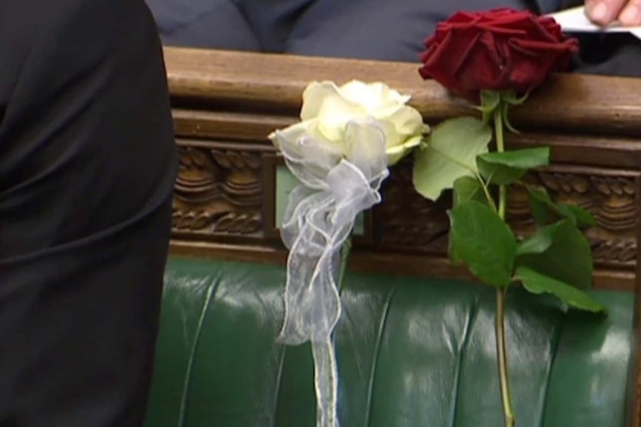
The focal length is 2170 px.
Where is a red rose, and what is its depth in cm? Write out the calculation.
Location: (496, 51)
Edges: (420, 59), (577, 45)
Size in pixels = √((577 − 420)² + (59 − 45)²) = 158 px
Actual size ≈ 9.2 cm
Depth = focal length × actual size ÷ size in pixels = 2170 × 9.2 ÷ 158 = 126.4 cm
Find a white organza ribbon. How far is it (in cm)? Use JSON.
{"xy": [322, 250], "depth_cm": 131.5}
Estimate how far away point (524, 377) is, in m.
1.323
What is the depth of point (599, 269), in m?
1.334
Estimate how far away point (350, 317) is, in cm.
135.9
